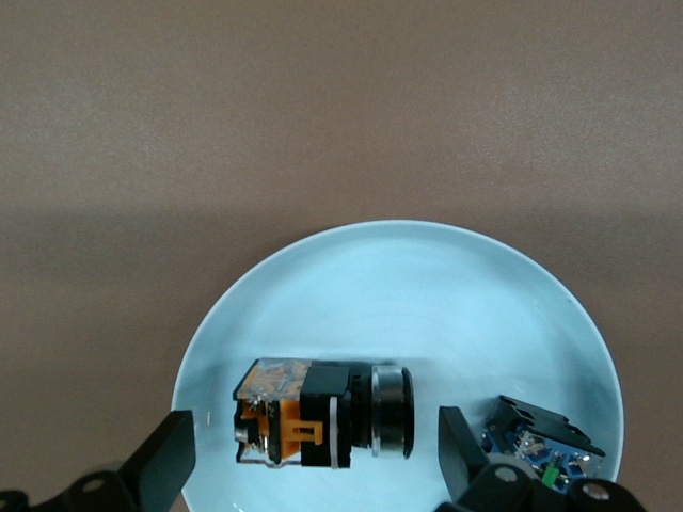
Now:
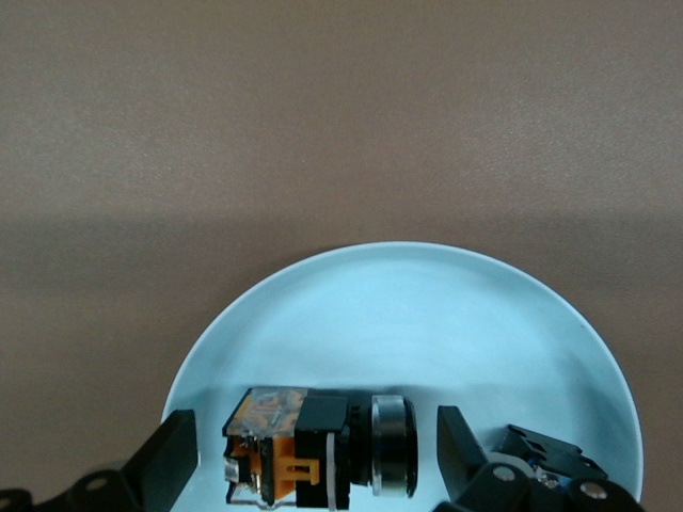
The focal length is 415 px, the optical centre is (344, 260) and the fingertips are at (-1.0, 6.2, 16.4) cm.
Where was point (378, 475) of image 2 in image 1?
[377, 437]
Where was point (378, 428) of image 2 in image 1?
[377, 395]
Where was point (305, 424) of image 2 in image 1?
[310, 389]
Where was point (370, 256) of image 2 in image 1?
[373, 234]
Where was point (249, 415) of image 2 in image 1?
[257, 382]
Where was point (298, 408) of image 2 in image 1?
[302, 376]
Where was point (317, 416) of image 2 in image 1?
[321, 383]
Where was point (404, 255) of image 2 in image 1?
[405, 233]
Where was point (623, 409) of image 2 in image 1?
[607, 380]
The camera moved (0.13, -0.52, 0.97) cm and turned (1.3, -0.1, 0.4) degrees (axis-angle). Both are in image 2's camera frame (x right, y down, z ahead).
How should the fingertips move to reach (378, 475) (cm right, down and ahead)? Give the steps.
In image 1: (377, 437)
Lens distortion: small
With the camera's turn undone = (377, 437) rotated by (-1.3, 0.1, -0.4) degrees = (379, 448)
Disparity in y = 448 - 475 = -27 px
Pixels from centre = 448 - 260 = 188 px
Depth = (focal length · move down - pixels from centre · move ahead) / disparity = (415 · (-0.52) - 188 · 0.97) / (-27) = (-215.8 - 182.36) / (-27) = -398.16 / (-27) = 14.7 cm
Right of the camera = (x - centre x) · depth / focal length = (378 - 344) · 14.7 / 415 = 1.2 cm
Down from the camera = (y - centre y) · depth / focal length = (475 - 260) · 14.7 / 415 = 7.6 cm
Offset = (right, down, depth) - fingertips = (1.2, 7.6, 14.7) - (-1.0, 6.2, 16.4) = (2.2, 1.4, -1.7) cm
Between the fingers? maybe
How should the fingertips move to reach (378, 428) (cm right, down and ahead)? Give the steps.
In image 1: (377, 395)
Lens distortion: small
With the camera's turn undone = (377, 395) rotated by (-1.3, 0.1, -0.4) degrees = (379, 405)
Disparity in y = 405 - 428 = -23 px
Pixels from centre = 405 - 260 = 145 px
Depth = (focal length · move down - pixels from centre · move ahead) / disparity = (415 · (-0.52) - 145 · 0.97) / (-23) = (-215.8 - 140.65) / (-23) = -356.45 / (-23) = 15.5 cm
Right of the camera = (x - centre x) · depth / focal length = (378 - 344) · 15.5 / 415 = 1.3 cm
Down from the camera = (y - centre y) · depth / focal length = (428 - 260) · 15.5 / 415 = 6.3 cm
Offset = (right, down, depth) - fingertips = (1.3, 6.3, 15.5) - (-1.0, 6.2, 16.4) = (2.3, 0.1, -0.9) cm
Between the fingers? maybe
